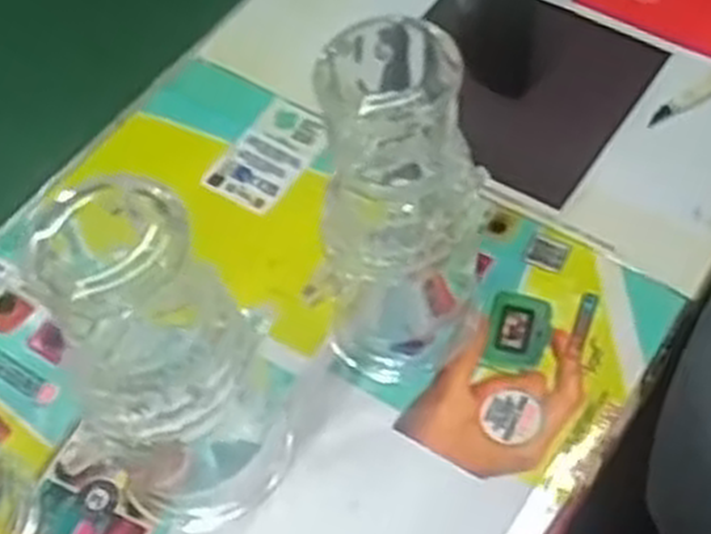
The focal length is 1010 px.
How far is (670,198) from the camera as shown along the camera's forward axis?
0.54 meters

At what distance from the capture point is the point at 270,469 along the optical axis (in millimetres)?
466

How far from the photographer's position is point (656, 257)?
52.0 centimetres

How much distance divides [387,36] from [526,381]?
186 millimetres

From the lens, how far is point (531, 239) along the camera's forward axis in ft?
1.74

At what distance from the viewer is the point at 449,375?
49.2cm

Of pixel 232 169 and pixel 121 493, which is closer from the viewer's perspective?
pixel 121 493

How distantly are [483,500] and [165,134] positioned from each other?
281 millimetres

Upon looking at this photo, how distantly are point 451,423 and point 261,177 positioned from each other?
0.602 ft

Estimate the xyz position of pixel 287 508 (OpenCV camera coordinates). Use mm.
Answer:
(-30, 110, 459)

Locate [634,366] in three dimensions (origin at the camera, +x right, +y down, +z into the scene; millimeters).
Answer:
(137, 49, 486)

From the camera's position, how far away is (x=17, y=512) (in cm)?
47.0

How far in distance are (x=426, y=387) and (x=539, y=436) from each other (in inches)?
2.35

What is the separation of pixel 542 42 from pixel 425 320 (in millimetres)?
221

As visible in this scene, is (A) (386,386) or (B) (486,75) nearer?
(A) (386,386)

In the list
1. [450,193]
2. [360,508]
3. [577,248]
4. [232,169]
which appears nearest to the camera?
[450,193]

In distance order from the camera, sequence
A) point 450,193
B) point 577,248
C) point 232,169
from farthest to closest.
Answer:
point 232,169, point 577,248, point 450,193

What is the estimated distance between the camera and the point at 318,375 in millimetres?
496

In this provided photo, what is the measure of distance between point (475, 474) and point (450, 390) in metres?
0.05

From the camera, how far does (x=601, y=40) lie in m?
0.61

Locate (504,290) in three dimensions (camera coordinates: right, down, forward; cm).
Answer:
(7.7, 1.2, 51.7)

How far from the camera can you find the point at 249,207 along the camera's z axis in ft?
1.84
